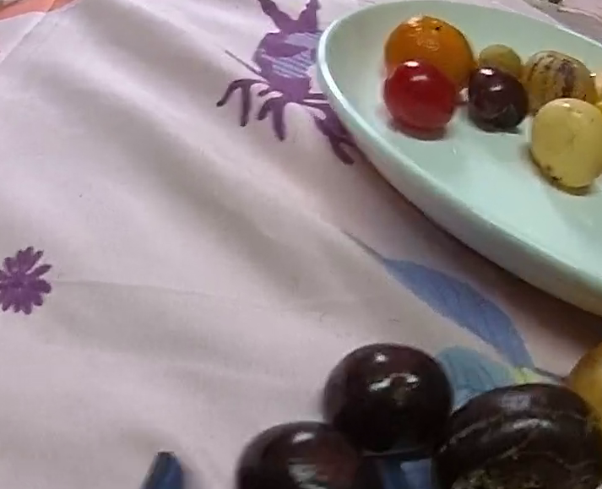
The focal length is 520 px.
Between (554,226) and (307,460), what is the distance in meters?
0.143

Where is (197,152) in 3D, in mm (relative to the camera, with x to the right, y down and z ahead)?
(-41, -38, 206)

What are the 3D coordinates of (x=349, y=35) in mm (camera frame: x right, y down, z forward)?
(24, -104, 240)

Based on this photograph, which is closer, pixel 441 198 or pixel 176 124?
pixel 441 198

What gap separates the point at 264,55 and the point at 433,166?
0.132 m

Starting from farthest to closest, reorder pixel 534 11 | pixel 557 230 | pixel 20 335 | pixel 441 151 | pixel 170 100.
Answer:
pixel 534 11 > pixel 170 100 > pixel 441 151 > pixel 557 230 > pixel 20 335

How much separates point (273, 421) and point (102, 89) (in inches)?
7.77

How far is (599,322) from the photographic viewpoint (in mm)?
161

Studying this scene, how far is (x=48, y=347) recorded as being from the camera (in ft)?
0.459

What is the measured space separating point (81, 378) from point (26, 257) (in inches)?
2.25

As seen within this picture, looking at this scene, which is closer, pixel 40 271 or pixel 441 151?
pixel 40 271

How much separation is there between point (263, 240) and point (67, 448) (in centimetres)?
9.1

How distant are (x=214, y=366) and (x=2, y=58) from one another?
275 mm

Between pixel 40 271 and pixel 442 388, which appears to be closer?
pixel 442 388

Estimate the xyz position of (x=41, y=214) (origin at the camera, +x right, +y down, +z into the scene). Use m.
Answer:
(-0.098, -0.015, 0.181)

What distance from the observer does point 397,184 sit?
0.170 meters

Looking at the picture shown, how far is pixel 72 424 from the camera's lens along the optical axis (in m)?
0.123

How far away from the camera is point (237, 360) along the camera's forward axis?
0.466 feet

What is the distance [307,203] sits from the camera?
18.7 cm

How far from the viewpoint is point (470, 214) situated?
0.470 ft

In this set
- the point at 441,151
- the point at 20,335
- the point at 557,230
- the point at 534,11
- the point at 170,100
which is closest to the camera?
the point at 20,335

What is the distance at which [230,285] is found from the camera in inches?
6.36

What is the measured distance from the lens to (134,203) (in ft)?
0.611
